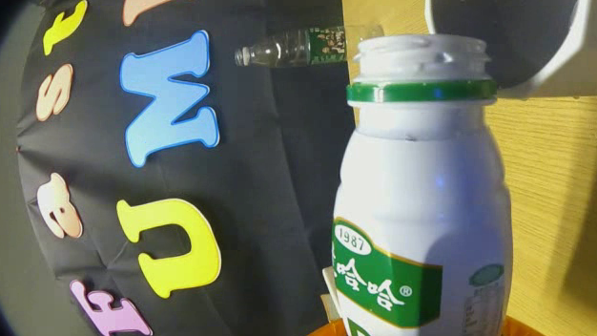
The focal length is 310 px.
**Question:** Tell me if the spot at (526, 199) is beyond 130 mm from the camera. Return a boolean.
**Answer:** true

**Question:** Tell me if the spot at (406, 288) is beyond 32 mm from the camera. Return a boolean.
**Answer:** true

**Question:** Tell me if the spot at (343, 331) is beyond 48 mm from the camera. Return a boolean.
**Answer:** true

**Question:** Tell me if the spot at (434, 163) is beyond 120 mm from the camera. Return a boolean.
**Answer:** false

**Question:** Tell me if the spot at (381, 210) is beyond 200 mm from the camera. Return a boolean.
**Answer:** false

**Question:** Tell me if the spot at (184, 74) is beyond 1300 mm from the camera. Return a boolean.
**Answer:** false

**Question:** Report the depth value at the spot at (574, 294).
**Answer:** 120 mm

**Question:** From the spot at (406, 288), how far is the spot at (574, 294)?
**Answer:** 157 mm

